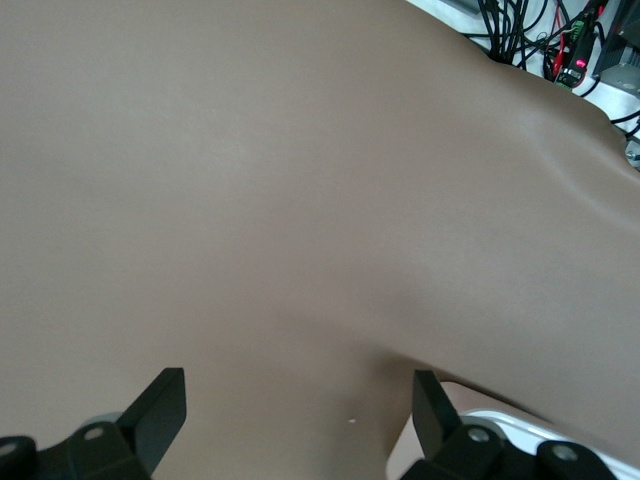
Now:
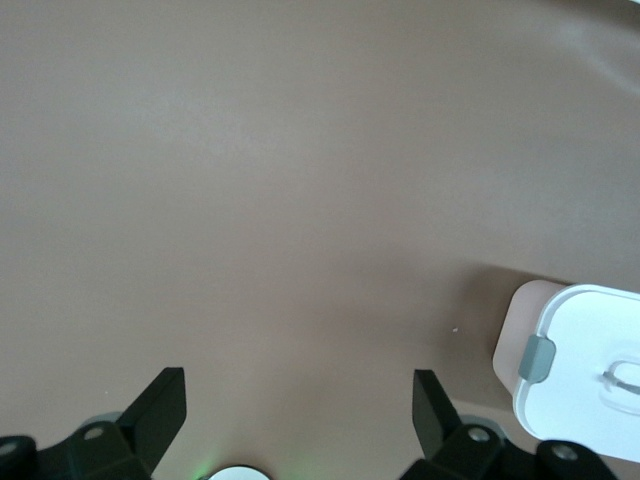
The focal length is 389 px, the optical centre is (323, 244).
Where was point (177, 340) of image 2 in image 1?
[21, 379]
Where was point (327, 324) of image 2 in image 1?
[207, 390]
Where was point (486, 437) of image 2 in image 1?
on the gripper
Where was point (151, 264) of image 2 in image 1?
[7, 283]
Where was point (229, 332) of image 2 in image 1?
[88, 379]
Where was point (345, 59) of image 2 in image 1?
[282, 97]
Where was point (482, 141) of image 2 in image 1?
[417, 218]
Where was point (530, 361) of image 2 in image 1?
out of view
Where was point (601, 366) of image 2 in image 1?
out of view
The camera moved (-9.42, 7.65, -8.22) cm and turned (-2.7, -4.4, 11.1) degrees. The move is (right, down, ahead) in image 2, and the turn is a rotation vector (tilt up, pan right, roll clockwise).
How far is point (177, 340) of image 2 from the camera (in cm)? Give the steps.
Same point in image 1: (21, 379)
Lens distortion: small
Corrected for the turn = (21, 379) rotated by (2.7, 4.4, -11.1) degrees = (98, 401)
Disparity in x = 98 - 177 = -79 px
Pixels from centre = 98 - 323 = -225 px
Depth = (focal length * move right - pixels from centre * move ahead) / disparity = (389 * (-9.42) - (-225) * (-8.22)) / (-79) = (-3664.38 - 1849.5) / (-79) = -5513.88 / (-79) = 69.8 cm
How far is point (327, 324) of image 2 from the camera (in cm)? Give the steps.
Same point in image 1: (207, 390)
Lens distortion: small
Corrected for the turn = (207, 390) rotated by (2.7, 4.4, -11.1) degrees = (268, 383)
Disparity in x = 268 - 327 = -59 px
Pixels from centre = 268 - 323 = -55 px
Depth = (focal length * move right - pixels from centre * move ahead) / disparity = (389 * (-9.42) - (-55) * (-8.22)) / (-59) = (-3664.38 - 452.1) / (-59) = -4116.48 / (-59) = 69.8 cm
